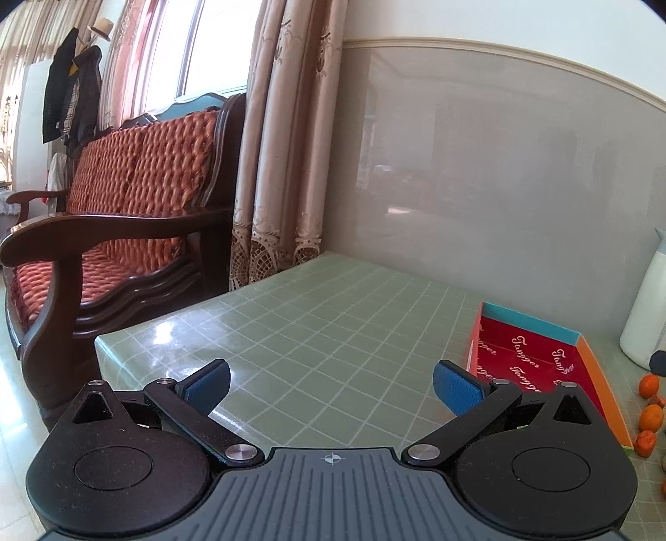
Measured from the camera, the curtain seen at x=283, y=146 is 605 millimeters away.
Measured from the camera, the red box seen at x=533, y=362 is 351 millimeters away.
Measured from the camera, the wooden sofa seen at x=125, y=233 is 496 millimeters away.
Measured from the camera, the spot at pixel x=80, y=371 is 465 millimeters away.
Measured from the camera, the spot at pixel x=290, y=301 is 438 millimeters away.
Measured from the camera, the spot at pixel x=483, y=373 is 322 millimeters away.
